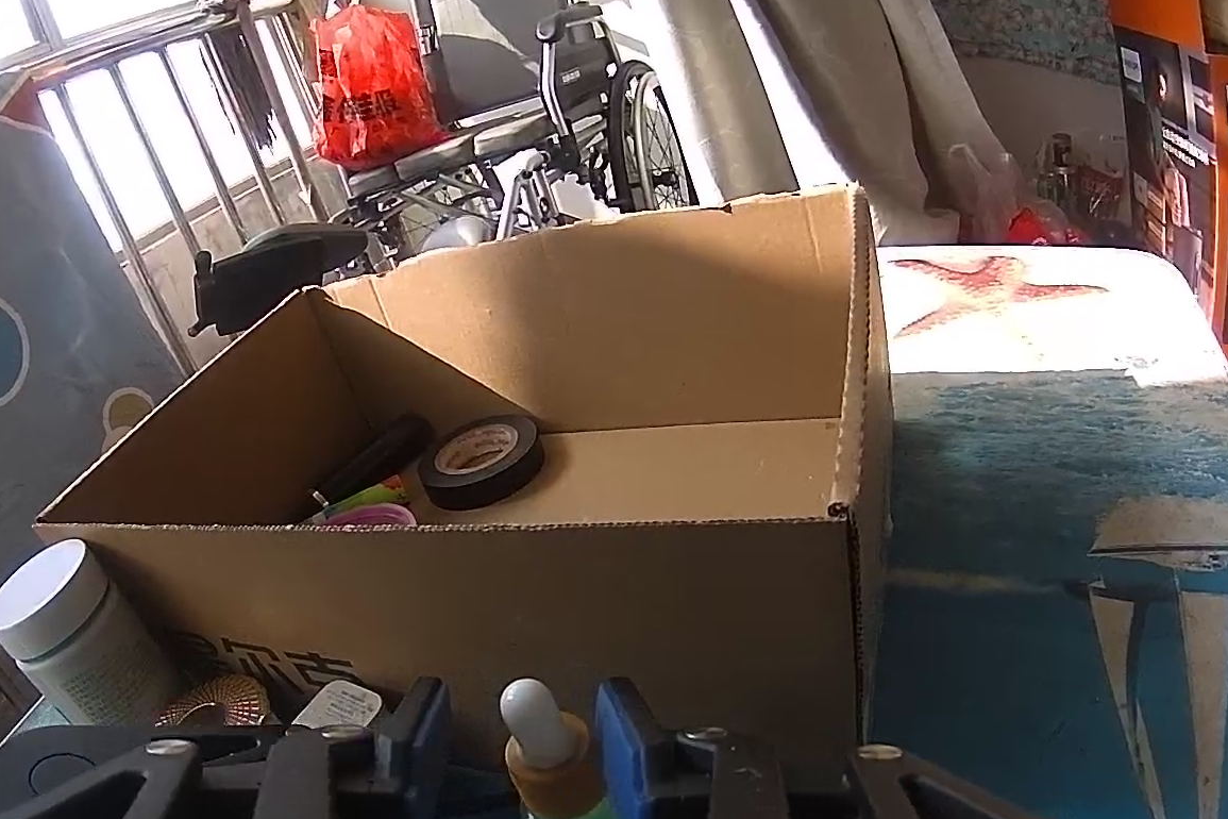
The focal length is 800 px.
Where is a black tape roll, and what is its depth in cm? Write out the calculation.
Location: (493, 456)
Edges: (426, 491), (538, 434)
Apparent size = √((538 - 426)² + (491 - 434)²) = 126 px
True size ≈ 6.5 cm
Depth = focal length · true size / apparent size = 800 · 6.5 / 126 = 41.3 cm
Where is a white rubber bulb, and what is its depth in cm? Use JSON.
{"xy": [535, 721], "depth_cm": 13.5}
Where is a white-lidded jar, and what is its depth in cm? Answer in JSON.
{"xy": [62, 620], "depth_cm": 25.0}
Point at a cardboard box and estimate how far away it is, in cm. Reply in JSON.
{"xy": [694, 366], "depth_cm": 37.8}
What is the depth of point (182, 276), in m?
1.601
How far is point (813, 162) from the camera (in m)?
1.154
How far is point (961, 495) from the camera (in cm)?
29.8
